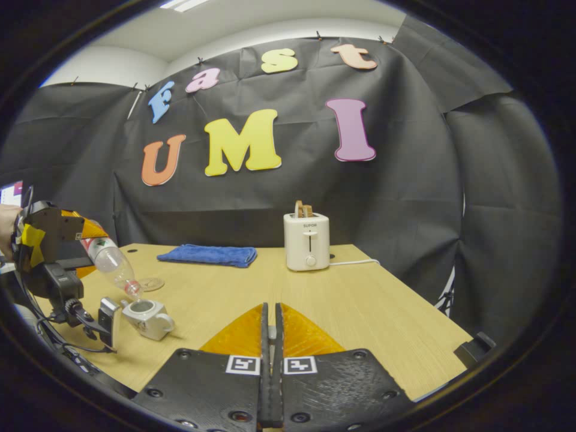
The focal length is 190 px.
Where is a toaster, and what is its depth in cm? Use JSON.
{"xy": [306, 241], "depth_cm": 50.9}
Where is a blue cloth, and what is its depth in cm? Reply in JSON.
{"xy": [207, 255], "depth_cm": 63.0}
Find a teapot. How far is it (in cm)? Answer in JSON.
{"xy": [147, 318], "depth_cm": 18.7}
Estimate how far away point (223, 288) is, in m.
0.432
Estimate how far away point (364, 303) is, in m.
0.309
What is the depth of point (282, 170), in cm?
73.1
